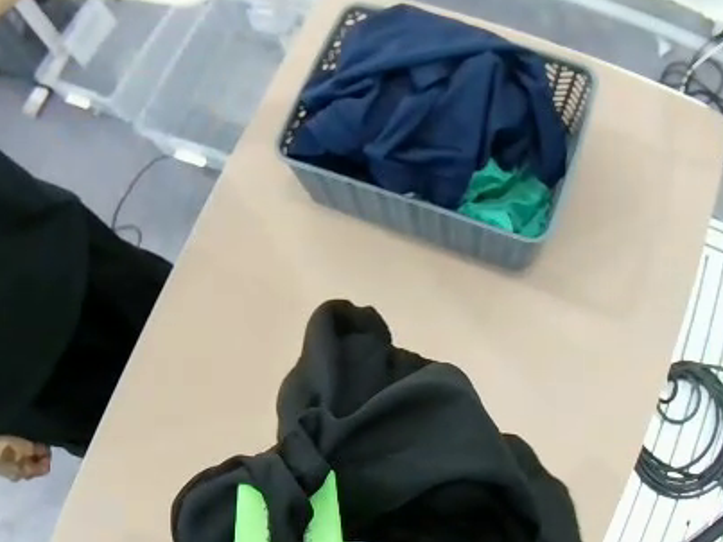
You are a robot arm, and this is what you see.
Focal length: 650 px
**Question:** Of the point at column 135, row 264 and the point at column 474, row 6, which has the smaller depth?
**Answer:** point at column 135, row 264

**Question:** please estimate depth for the point at column 0, row 402
Answer in cm. Just the number.
**Answer:** 73.7

**Question:** Estimate how far from the lens the point at column 304, row 227 is. Answer in cm. Just the number.
**Answer:** 78.5

**Question:** Find the depth of the point at column 126, row 87. Answer in cm. Just the number.
**Answer:** 188.6

**Question:** Range to the point at column 553, row 189, in cm? Just the number.
**Answer:** 67.7

